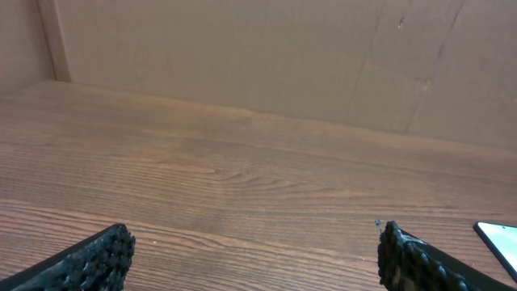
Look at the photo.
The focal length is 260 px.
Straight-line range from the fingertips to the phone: 41.5 centimeters.
